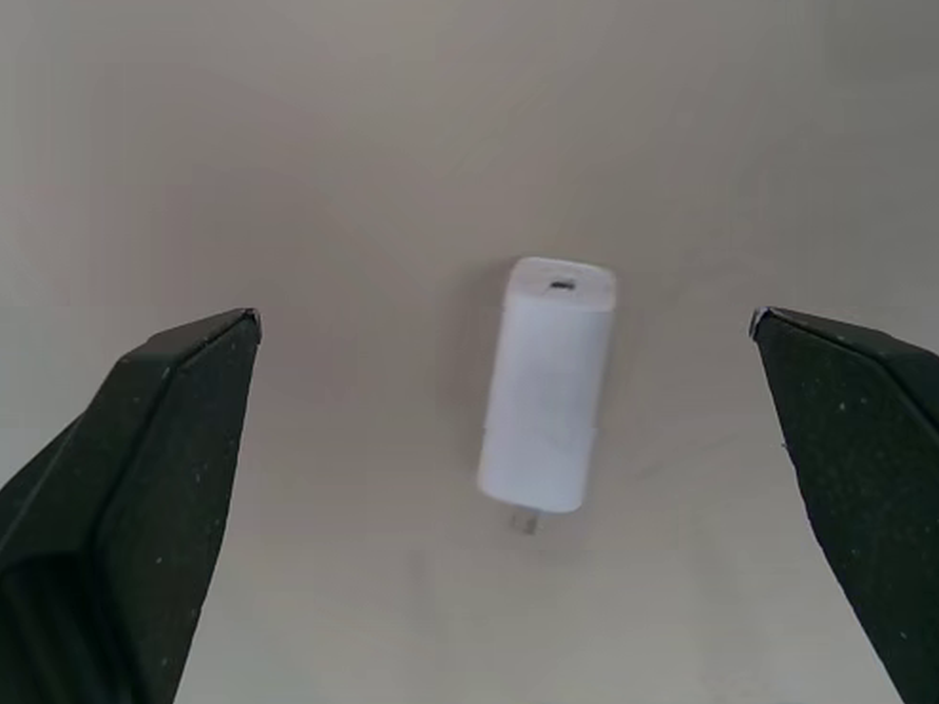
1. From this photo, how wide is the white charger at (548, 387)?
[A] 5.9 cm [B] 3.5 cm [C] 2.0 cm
C
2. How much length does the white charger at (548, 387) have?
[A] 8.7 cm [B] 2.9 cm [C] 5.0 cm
C
